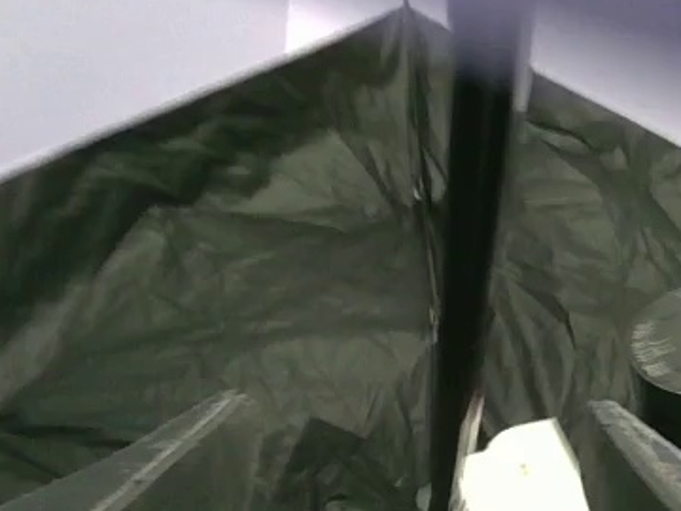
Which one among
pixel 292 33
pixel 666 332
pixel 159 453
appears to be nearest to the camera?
pixel 159 453

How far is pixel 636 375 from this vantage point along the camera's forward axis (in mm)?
268

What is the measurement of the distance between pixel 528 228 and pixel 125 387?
0.303 meters

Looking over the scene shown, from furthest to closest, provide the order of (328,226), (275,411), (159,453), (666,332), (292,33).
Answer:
(292,33)
(328,226)
(275,411)
(666,332)
(159,453)

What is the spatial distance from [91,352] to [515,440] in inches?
14.70

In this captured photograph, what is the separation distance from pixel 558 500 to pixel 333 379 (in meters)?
0.312

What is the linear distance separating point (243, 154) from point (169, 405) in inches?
7.24

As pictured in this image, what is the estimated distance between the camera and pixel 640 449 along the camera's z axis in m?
0.106

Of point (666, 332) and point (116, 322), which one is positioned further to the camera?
point (116, 322)

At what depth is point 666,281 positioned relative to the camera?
0.596 meters

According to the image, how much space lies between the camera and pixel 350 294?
571 mm

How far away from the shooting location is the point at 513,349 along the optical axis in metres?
0.545

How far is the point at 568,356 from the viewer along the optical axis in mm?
550

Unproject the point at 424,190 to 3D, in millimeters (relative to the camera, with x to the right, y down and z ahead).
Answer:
(63, -47, 599)

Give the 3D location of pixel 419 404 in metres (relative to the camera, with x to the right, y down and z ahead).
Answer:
(0.053, 0.098, 0.533)

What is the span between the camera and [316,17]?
2.835 feet

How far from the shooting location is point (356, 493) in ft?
1.670

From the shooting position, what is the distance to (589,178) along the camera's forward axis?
63.6 centimetres

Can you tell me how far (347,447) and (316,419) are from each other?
0.088 feet

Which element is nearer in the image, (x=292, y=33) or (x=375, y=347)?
(x=375, y=347)

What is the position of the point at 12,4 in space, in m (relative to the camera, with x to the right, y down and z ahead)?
(-0.214, -0.164, 0.585)

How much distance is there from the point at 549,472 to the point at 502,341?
0.311 meters

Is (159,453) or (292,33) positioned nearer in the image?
(159,453)
